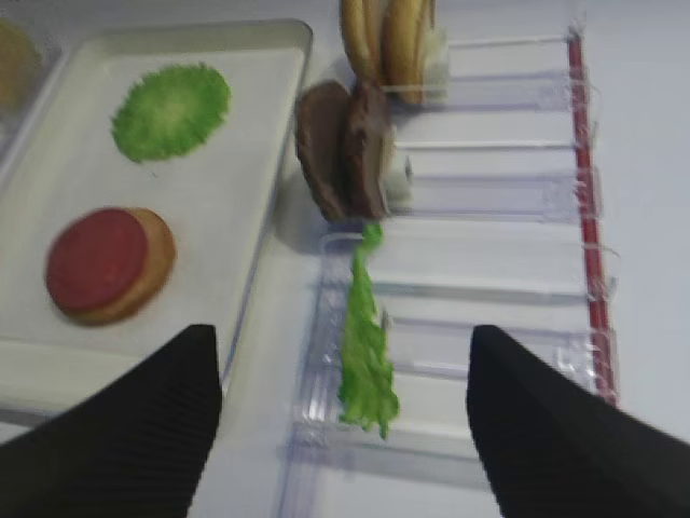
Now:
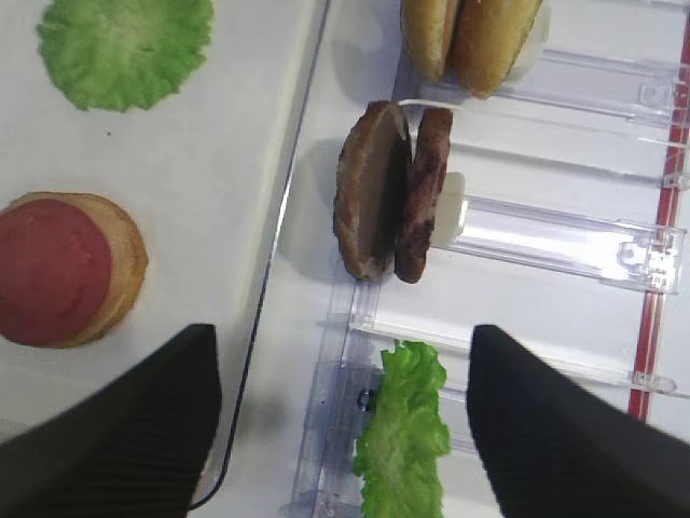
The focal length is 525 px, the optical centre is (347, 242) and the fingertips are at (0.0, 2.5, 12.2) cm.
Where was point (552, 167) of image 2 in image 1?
[482, 151]
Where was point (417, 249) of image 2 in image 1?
[354, 148]
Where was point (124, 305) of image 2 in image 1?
[155, 280]
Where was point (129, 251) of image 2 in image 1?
[161, 240]
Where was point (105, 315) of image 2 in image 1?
[138, 285]
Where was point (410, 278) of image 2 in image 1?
[358, 188]
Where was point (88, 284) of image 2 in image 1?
[128, 261]
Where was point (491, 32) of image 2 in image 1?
[397, 30]
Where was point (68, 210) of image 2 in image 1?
[120, 214]
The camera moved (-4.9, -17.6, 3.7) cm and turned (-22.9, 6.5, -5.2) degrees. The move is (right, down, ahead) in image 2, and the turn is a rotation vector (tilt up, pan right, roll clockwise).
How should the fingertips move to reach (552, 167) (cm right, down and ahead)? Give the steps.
In image 1: (482, 151)
Lens distortion: small
With the camera's turn undone = (482, 151) rotated by (22.9, -6.5, 5.2) degrees = (455, -77)
Parallax in y = -77 - 167 = -244 px
Pixels from centre = -77 - 242 = -319 px
Depth = (focal length * move down - pixels from centre * move ahead) / parallax = (525 * (-17.6) - (-319) * 3.7) / (-244) = (-9240 - (-1180.3)) / (-244) = -8059.7 / (-244) = 33.0 cm
Right of the camera = (x - centre x) * depth / focal length = (552 - 347) * 33.0 / 525 = 12.9 cm
Down from the camera = (y - centre y) * depth / focal length = (167 - 242) * 33.0 / 525 = -4.7 cm
From the fingertips = (right, down, depth) - fingertips = (12.9, -4.7, 33.0) - (0.0, 2.5, 12.2) = (12.9, -7.2, 20.8) cm
Between the fingers? no
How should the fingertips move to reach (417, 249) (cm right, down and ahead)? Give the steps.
In image 1: (354, 148)
Lens distortion: small
With the camera's turn undone = (354, 148) rotated by (22.9, -6.5, 5.2) degrees = (310, -102)
Parallax in y = -102 - 249 = -351 px
Pixels from centre = -102 - 242 = -344 px
Depth = (focal length * move down - pixels from centre * move ahead) / parallax = (525 * (-17.6) - (-344) * 3.7) / (-351) = (-9240 - (-1272.8)) / (-351) = -7967.2 / (-351) = 22.7 cm
Right of the camera = (x - centre x) * depth / focal length = (417 - 347) * 22.7 / 525 = 3.0 cm
Down from the camera = (y - centre y) * depth / focal length = (249 - 242) * 22.7 / 525 = 0.3 cm
From the fingertips = (right, down, depth) - fingertips = (3.0, 0.3, 22.7) - (0.0, 2.5, 12.2) = (3.0, -2.2, 10.5) cm
Between the fingers? no
